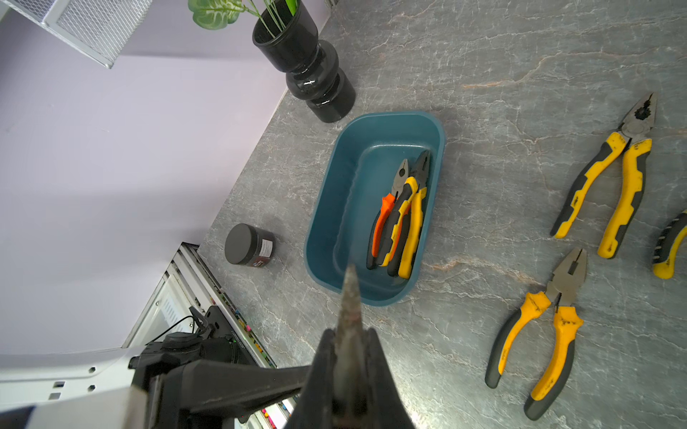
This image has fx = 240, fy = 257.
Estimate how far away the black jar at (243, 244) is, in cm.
42.5
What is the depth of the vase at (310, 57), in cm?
39.4
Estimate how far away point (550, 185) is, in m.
0.288
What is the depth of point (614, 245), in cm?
23.7
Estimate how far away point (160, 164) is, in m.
0.522
